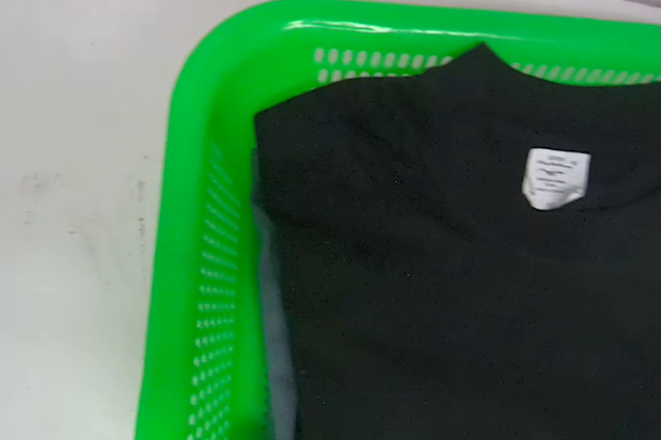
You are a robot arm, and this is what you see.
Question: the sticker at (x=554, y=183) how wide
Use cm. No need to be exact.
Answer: 3 cm

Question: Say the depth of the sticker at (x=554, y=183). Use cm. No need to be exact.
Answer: 29 cm

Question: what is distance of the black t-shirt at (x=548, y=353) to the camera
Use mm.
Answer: 268 mm

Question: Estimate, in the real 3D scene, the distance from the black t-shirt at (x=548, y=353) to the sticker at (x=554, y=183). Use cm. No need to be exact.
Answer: 9 cm

